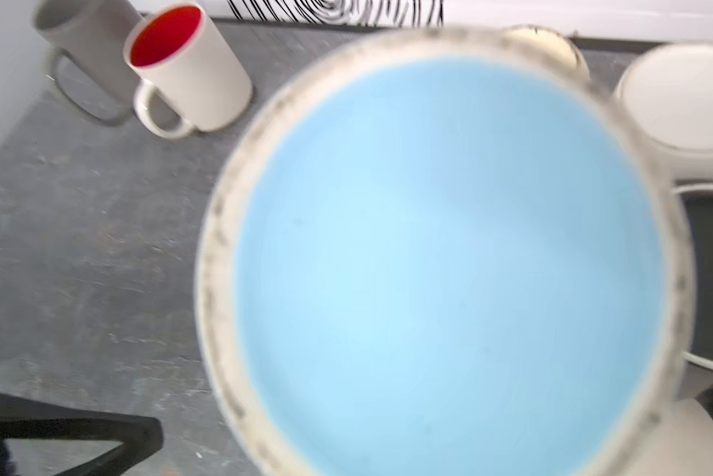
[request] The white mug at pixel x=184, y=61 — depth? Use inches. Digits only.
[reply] 13.2
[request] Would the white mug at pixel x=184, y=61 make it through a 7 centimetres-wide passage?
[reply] No.
